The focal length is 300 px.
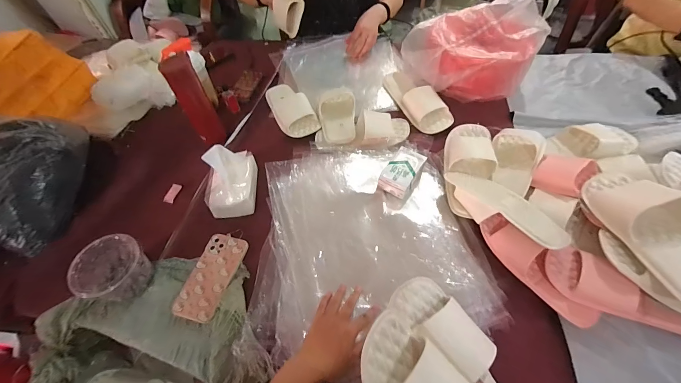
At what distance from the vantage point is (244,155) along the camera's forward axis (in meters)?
0.648

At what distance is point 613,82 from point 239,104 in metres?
1.001

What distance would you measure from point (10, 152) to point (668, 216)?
45.37 inches

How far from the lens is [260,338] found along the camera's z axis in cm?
49.8

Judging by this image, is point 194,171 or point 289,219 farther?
point 194,171

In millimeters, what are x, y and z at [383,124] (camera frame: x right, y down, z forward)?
(104, -162, 733)

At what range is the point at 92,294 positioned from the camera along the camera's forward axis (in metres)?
0.503

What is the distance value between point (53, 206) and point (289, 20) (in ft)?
2.504

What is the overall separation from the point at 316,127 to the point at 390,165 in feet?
0.787

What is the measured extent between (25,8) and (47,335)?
7.309 ft

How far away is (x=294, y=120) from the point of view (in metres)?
0.785

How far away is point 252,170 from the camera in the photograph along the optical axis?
65.9cm

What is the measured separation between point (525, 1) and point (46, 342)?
4.114 ft

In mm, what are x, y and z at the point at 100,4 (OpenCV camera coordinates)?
(-1192, -930, 1504)

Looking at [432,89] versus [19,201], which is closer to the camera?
[19,201]

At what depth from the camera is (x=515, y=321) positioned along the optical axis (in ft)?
1.587

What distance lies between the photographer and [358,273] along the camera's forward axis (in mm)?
556

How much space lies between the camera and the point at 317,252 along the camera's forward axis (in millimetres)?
573

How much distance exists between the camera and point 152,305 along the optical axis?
54.8 centimetres

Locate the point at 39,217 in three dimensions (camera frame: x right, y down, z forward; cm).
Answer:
(-61.3, 5.3, 61.6)

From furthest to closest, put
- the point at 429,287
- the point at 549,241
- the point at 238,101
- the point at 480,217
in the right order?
the point at 238,101, the point at 480,217, the point at 549,241, the point at 429,287

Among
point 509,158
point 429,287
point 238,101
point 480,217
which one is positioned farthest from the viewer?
point 238,101

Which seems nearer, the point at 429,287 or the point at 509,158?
the point at 429,287
